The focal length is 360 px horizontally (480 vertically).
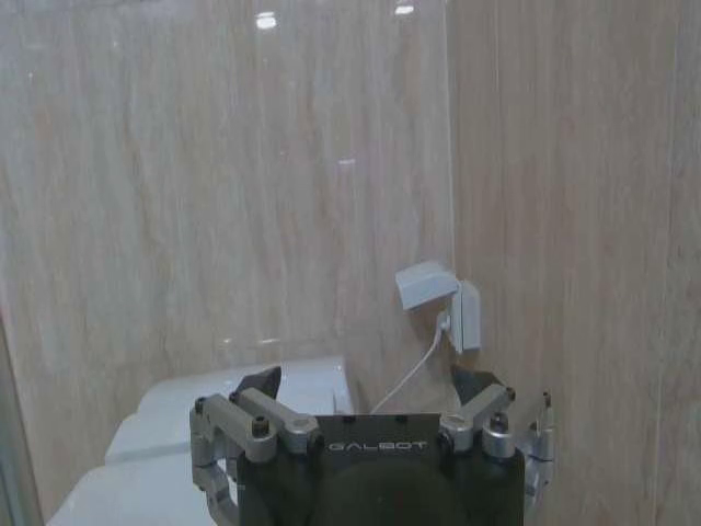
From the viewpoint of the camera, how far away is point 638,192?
327mm

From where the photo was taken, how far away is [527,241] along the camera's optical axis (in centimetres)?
51.7

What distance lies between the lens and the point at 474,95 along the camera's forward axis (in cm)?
66.4

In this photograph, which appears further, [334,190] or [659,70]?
[334,190]

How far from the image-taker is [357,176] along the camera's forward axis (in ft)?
2.66

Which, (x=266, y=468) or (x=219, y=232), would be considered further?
(x=219, y=232)

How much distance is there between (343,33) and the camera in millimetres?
769

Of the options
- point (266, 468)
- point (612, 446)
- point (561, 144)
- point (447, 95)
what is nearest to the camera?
point (266, 468)

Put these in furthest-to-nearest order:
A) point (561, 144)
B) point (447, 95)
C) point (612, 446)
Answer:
point (447, 95), point (561, 144), point (612, 446)

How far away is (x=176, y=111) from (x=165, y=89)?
4.0cm

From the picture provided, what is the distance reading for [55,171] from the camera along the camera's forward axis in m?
0.79

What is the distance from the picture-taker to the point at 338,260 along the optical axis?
0.83 meters

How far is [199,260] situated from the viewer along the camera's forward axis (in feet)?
2.69

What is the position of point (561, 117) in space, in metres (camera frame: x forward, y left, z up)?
(0.426, -0.248, 0.136)

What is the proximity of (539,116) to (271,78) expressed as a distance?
0.55 m

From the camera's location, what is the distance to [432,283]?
0.71m

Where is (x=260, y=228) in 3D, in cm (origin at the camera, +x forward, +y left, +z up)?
(81.5, 21.7, 6.9)

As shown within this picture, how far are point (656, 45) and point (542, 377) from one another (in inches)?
12.83

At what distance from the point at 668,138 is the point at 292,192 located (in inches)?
25.67

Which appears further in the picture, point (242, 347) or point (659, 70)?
point (242, 347)

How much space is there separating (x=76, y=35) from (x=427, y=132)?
0.77m

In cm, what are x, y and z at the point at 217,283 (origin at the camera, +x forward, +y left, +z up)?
(82.9, 32.0, -2.6)

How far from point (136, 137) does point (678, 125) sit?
89.9 cm
